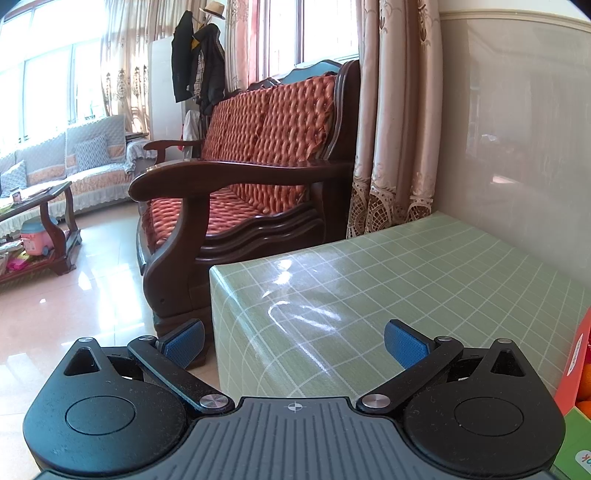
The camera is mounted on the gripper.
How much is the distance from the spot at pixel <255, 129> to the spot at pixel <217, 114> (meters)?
approx. 0.782 m
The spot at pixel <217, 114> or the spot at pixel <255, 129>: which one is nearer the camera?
the spot at pixel <255, 129>
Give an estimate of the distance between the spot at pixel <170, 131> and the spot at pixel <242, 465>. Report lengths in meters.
approx. 2.841 m
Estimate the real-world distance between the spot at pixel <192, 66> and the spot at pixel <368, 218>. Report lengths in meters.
approx. 1.938 m
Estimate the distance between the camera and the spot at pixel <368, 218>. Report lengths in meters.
approx. 0.644 m
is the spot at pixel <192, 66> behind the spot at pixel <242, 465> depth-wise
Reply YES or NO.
YES
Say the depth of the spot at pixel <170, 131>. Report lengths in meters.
approx. 2.294 m
